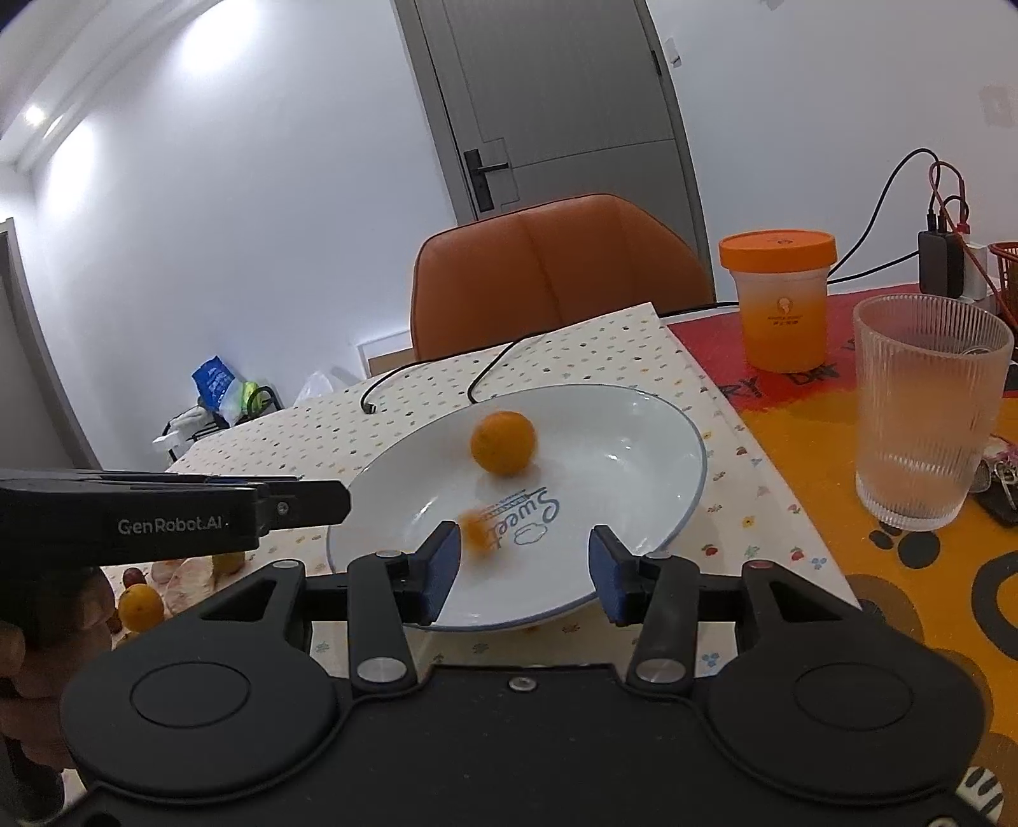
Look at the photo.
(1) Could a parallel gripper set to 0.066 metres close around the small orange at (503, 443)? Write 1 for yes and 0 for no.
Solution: 1
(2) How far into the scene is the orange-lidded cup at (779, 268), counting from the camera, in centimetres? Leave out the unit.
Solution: 30.2
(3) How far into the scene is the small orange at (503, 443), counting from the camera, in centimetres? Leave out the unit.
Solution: 29.8
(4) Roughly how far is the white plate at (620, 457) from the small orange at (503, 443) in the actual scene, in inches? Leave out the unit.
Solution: 2.9
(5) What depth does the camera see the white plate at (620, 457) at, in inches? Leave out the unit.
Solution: 11.0
